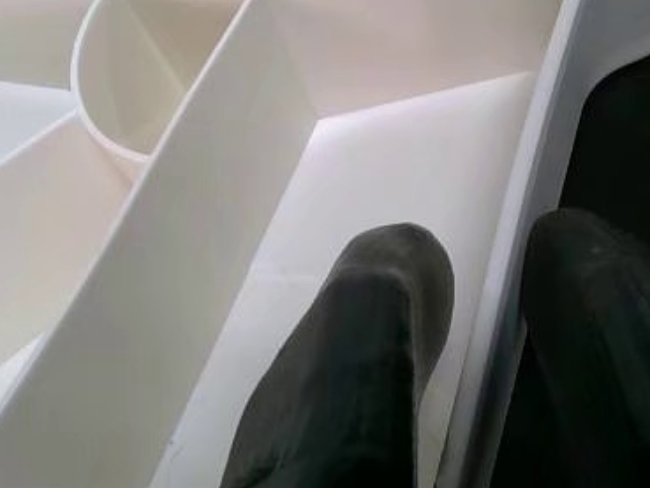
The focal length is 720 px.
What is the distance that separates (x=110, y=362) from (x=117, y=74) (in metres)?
0.070

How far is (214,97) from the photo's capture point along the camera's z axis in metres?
0.134

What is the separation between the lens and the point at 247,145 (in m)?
0.144

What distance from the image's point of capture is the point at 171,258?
12.7 centimetres

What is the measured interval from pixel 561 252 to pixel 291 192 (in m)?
0.086

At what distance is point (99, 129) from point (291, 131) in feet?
0.127

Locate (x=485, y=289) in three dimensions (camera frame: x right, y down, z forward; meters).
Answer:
(0.020, 0.006, 0.086)

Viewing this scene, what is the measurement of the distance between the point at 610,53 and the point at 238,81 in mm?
72

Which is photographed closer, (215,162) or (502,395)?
(502,395)

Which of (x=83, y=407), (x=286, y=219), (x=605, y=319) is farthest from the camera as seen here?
(x=286, y=219)

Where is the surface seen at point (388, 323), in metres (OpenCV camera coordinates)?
(0.006, 0.008, 0.071)

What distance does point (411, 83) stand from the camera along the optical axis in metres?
0.156

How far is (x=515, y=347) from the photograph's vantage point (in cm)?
9.4

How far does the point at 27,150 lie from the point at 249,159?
40 mm

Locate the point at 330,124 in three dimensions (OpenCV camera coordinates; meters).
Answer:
(0.001, -0.028, 0.165)

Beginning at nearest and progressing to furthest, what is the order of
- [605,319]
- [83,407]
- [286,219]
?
[605,319] → [83,407] → [286,219]

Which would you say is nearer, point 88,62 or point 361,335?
point 361,335

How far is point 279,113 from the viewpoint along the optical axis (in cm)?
15.3

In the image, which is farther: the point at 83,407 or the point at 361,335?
the point at 83,407

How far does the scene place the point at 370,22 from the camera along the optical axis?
0.143m

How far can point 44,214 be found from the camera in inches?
5.72

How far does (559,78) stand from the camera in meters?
0.103
